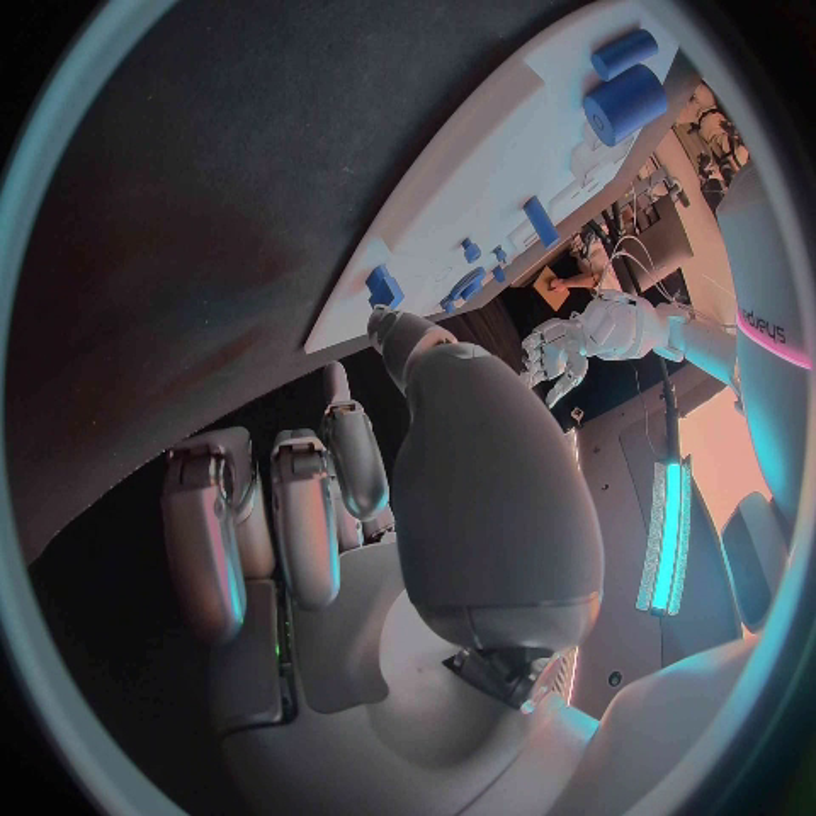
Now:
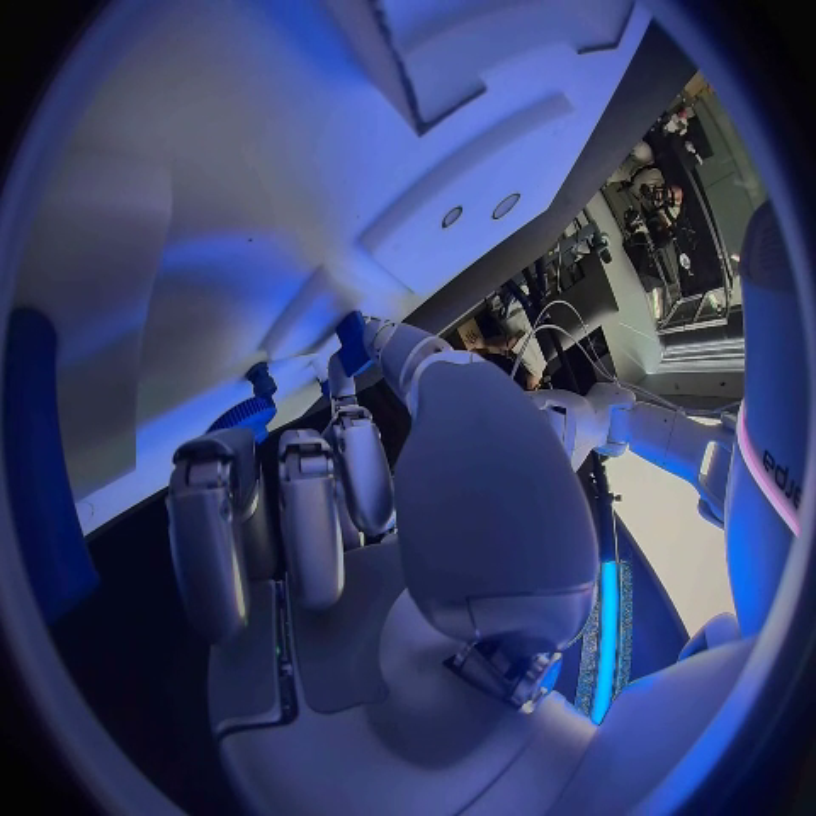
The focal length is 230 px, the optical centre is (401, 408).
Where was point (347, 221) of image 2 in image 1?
[550, 200]
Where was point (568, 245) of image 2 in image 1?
[643, 187]
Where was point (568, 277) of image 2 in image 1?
[644, 219]
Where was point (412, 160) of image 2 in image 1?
[569, 184]
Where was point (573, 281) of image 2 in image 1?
[649, 223]
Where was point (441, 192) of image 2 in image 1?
[574, 192]
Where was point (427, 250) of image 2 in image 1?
[564, 209]
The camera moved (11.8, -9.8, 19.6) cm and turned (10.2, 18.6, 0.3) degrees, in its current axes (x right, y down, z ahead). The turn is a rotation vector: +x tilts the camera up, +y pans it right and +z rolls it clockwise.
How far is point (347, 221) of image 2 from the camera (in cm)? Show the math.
Same point in image 1: (550, 200)
Lens distortion: too large to triangulate
Depth by eye ≈ 7.4 cm
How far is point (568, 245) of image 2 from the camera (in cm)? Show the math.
Same point in image 1: (643, 187)
Lens distortion: too large to triangulate
Depth by eye ≈ 97.5 cm
